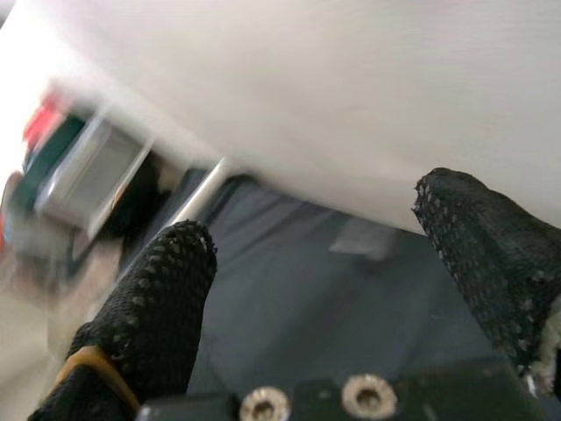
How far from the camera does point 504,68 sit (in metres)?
0.121

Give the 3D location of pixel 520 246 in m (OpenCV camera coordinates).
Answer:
(0.043, 0.007, 0.063)

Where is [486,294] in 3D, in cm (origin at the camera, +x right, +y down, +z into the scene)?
(4.1, 1.8, 7.0)

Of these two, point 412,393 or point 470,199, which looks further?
point 470,199

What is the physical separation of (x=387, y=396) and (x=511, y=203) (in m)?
0.051

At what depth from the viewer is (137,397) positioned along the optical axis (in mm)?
60

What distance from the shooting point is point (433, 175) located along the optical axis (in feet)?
0.304

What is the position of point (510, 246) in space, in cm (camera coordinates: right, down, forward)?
(4.2, 0.8, 6.4)

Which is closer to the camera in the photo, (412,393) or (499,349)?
(412,393)

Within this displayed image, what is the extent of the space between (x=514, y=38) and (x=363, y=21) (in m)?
0.052

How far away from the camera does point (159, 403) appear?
0.053m

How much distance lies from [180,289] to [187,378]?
0.058 feet

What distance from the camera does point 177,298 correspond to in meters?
0.072

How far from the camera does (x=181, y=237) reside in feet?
0.280

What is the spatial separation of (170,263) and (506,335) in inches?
2.66

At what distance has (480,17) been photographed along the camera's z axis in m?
0.110

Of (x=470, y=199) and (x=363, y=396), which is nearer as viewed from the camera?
(x=363, y=396)

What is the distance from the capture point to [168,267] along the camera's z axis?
7.4 cm

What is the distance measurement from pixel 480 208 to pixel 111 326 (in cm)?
7.5

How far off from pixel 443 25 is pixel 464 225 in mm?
78

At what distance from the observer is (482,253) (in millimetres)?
70
